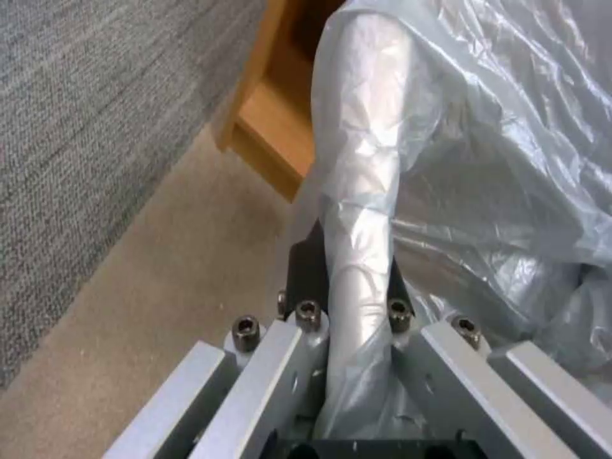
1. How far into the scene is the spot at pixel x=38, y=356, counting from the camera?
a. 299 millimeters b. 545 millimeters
a.
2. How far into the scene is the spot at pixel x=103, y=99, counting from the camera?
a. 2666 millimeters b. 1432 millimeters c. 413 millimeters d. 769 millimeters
c.
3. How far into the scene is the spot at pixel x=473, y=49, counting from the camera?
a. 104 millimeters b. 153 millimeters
b.
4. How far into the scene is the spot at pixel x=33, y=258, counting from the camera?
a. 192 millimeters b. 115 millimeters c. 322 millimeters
c.
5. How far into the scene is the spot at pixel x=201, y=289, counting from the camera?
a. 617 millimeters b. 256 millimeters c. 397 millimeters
c.
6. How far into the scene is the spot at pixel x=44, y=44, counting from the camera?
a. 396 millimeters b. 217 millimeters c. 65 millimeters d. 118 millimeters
a.
